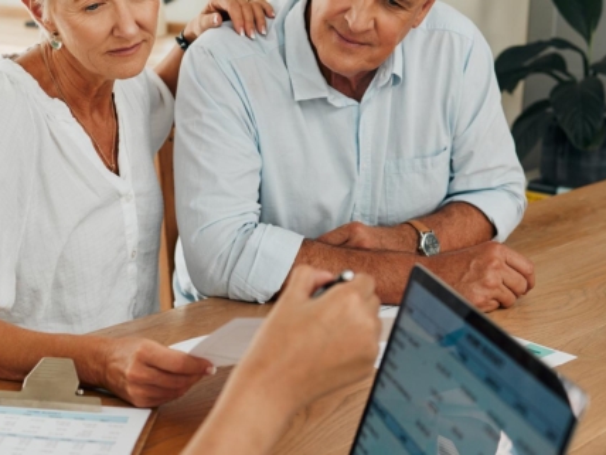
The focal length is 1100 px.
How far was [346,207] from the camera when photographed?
6.32 feet

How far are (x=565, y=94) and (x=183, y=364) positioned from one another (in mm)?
2615

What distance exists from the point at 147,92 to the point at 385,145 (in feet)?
1.39

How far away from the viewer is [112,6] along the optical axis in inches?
61.8

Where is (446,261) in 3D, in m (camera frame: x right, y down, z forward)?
(0.22, 0.05, 1.70)

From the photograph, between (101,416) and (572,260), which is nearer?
(101,416)

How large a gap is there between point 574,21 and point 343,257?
2.30 metres

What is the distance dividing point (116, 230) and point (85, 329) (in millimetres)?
159

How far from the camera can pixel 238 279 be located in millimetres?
1643

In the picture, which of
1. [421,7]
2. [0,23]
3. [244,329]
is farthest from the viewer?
[0,23]

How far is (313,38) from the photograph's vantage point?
1875mm

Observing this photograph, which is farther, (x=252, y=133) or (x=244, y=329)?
(x=252, y=133)

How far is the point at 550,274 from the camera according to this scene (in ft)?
5.91

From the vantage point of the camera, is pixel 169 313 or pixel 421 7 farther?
pixel 421 7

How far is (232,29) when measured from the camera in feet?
6.25

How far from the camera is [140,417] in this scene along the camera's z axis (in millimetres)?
1231

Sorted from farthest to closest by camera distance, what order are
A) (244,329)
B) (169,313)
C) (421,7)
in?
(421,7)
(169,313)
(244,329)

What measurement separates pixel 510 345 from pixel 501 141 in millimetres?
1258

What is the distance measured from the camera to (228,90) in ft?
5.96

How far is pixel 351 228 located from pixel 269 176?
0.59ft

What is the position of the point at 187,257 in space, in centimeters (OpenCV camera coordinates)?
(-18, 5, 174)

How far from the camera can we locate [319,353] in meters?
0.90

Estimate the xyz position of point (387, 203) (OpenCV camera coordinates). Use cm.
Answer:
(15, -4, 194)
